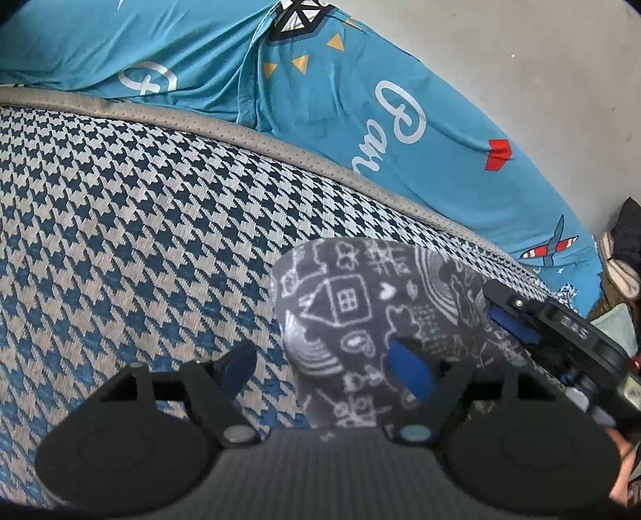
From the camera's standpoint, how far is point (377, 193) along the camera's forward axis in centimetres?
34.8

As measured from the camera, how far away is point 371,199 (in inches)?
13.60

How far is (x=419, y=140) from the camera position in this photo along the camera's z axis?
0.320 meters

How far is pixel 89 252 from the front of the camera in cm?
15.4

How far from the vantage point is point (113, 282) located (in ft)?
0.507

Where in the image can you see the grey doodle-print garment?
(360, 315)

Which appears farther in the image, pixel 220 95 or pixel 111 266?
pixel 220 95

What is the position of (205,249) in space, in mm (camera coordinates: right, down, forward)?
(-89, -17, 204)

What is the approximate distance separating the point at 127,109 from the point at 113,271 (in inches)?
8.13

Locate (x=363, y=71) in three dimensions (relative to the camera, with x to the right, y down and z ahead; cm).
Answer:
(3.9, -22.2, 27.0)

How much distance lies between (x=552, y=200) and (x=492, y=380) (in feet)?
1.592

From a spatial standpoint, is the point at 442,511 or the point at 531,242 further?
the point at 531,242

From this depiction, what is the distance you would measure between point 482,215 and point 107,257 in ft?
1.473

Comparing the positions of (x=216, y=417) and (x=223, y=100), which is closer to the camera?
(x=216, y=417)

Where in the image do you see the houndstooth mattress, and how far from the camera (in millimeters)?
[140, 208], 192 millimeters

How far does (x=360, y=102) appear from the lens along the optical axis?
289 millimetres

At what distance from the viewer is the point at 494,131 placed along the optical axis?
32.4cm

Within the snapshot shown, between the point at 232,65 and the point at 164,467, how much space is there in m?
0.338

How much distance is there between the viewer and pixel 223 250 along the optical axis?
21.1 centimetres
